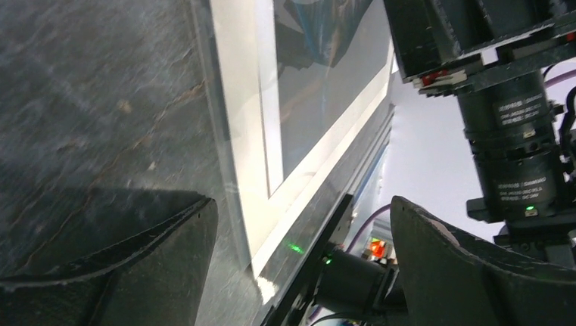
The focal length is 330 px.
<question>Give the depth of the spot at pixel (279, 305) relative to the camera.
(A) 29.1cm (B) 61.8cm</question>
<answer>A</answer>
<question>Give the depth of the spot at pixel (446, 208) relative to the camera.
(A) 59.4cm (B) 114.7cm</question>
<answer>A</answer>
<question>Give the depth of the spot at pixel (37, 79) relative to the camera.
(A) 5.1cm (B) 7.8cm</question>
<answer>B</answer>
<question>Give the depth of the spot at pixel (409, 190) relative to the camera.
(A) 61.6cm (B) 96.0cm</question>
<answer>A</answer>
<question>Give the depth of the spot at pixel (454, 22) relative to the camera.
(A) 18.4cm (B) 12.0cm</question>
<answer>A</answer>
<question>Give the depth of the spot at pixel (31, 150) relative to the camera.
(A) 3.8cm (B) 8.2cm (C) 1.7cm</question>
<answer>B</answer>
